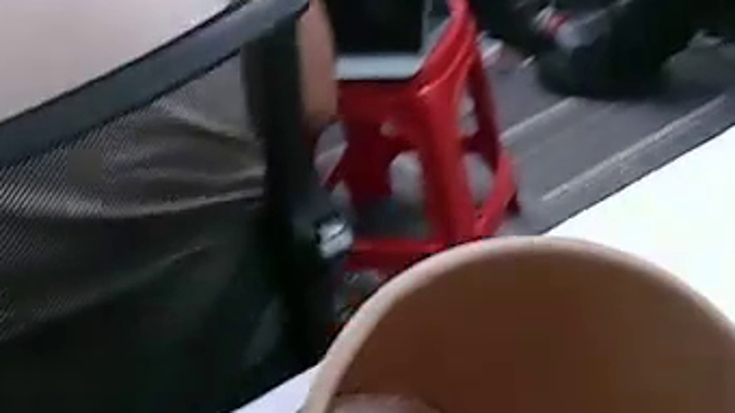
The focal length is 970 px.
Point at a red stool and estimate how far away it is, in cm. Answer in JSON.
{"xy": [390, 120], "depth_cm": 147.4}
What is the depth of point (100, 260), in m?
0.74
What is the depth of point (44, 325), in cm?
74.7
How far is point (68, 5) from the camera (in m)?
0.73
